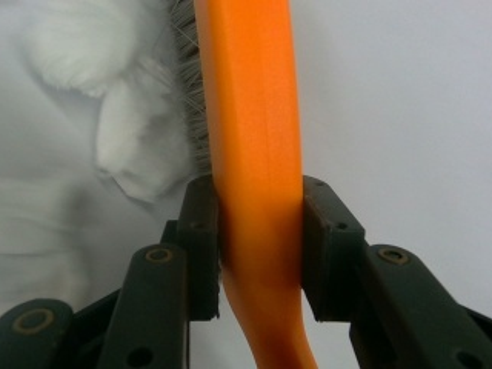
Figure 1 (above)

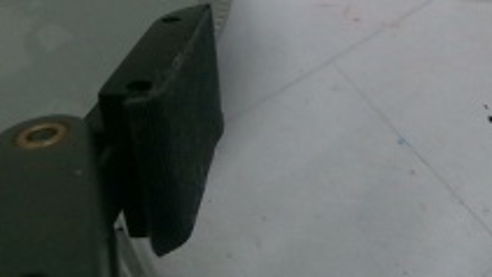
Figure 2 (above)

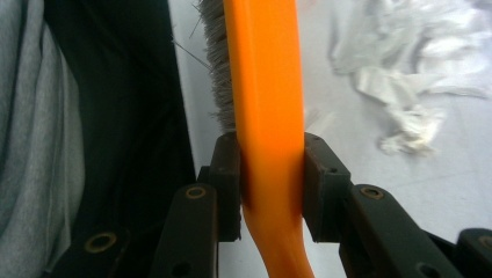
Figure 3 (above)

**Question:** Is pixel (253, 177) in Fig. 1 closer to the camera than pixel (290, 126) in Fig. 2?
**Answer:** yes

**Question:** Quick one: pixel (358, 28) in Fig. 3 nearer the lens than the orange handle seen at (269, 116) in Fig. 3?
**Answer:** no

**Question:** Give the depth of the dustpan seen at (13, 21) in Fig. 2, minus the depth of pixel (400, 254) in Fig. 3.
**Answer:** 16.2 cm

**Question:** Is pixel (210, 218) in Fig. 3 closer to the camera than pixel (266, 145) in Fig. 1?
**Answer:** yes

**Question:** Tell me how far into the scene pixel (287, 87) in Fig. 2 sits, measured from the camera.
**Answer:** approx. 18.6 cm

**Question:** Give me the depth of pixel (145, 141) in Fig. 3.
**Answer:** approx. 20.2 cm

